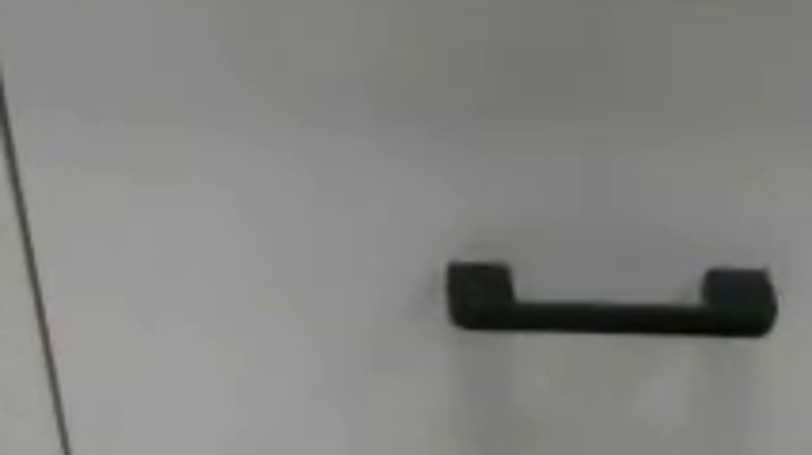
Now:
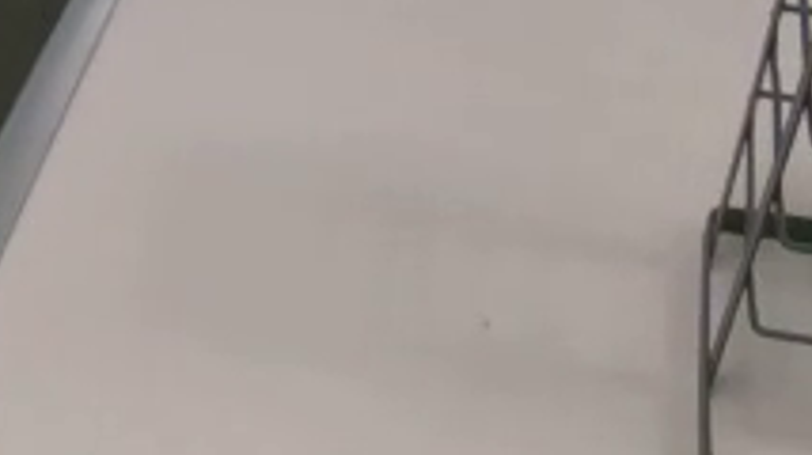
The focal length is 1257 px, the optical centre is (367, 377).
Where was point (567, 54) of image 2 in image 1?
out of view
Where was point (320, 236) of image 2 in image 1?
out of view
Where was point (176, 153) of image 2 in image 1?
out of view
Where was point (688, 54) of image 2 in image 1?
out of view
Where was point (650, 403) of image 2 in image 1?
out of view
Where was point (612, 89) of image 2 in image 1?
out of view
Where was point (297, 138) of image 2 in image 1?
out of view
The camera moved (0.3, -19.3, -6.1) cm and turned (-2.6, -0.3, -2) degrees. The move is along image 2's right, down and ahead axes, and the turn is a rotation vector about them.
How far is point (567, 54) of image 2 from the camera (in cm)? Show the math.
Same point in image 1: out of view, so can't triangulate
Depth by eye: about 55.7 cm
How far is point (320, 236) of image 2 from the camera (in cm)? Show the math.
Same point in image 1: out of view, so can't triangulate
Depth by eye: about 44.9 cm
